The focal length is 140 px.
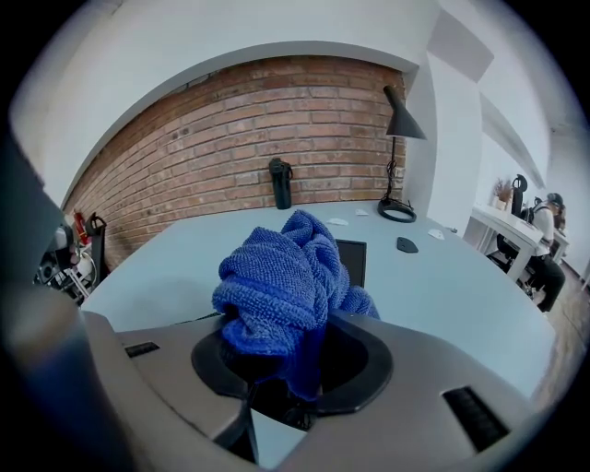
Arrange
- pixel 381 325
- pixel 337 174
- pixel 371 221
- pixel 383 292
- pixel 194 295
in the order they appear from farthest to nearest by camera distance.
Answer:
pixel 337 174, pixel 371 221, pixel 194 295, pixel 383 292, pixel 381 325

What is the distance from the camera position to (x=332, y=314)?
0.272 feet

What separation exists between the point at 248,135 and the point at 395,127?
56.9 cm

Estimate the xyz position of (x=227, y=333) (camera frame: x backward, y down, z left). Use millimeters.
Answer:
(-60, 52, 35)

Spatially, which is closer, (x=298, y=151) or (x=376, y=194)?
(x=298, y=151)

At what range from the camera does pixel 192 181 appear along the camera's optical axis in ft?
1.962

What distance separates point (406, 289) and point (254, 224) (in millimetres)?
472

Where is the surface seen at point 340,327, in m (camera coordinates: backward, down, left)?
(-0.071, 0.054, -0.027)

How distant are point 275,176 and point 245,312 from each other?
55.5 cm

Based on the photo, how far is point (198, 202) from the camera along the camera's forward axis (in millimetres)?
650

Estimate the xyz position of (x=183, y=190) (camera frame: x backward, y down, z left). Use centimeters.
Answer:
(-61.7, -24.1, 59.3)

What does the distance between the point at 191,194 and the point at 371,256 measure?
840 mm

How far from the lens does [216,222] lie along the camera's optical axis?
55.9 cm

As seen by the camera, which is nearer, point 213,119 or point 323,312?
point 323,312

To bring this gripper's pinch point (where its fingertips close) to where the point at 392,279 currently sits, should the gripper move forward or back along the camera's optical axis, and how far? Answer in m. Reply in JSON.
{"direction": "forward", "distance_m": 0.112}

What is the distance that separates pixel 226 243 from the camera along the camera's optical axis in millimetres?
391

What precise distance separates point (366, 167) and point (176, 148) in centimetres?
95.0

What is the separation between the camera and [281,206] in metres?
0.606

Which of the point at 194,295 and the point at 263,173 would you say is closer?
the point at 194,295

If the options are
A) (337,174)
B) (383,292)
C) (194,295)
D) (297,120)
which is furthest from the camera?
(337,174)

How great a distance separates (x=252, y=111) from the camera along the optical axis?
466 mm

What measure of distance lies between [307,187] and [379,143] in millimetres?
407

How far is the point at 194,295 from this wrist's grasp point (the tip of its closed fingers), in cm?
23.0

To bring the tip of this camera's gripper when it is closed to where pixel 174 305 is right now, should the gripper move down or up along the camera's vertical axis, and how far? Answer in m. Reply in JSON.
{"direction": "down", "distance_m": 0.082}

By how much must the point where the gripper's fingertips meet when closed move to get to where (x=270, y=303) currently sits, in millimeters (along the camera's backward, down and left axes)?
(45, -20, 4)

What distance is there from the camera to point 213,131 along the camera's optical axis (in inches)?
19.54

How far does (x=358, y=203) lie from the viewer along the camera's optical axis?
2.013 feet
